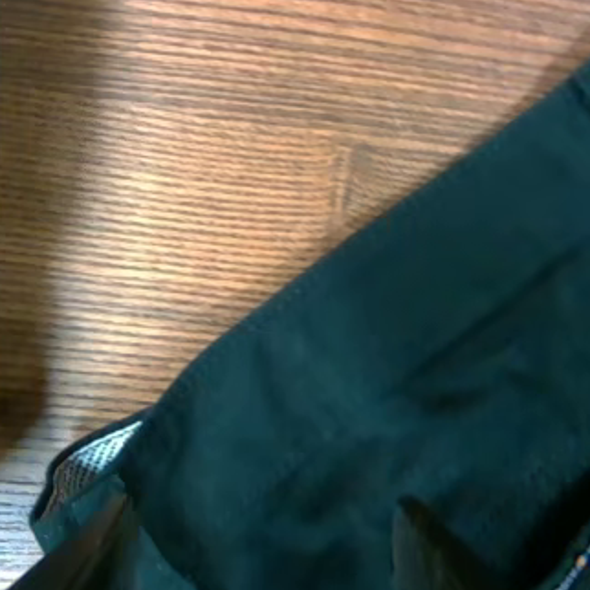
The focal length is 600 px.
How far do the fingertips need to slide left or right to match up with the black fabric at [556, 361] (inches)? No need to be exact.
right: 3 in
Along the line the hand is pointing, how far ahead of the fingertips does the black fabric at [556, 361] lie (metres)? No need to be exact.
roughly 0.07 m
